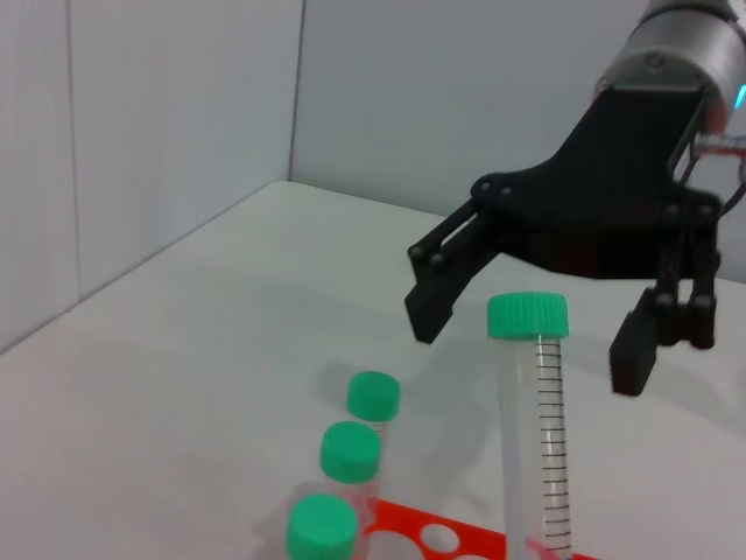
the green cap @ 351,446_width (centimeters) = 2.0
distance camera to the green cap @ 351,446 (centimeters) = 24.0
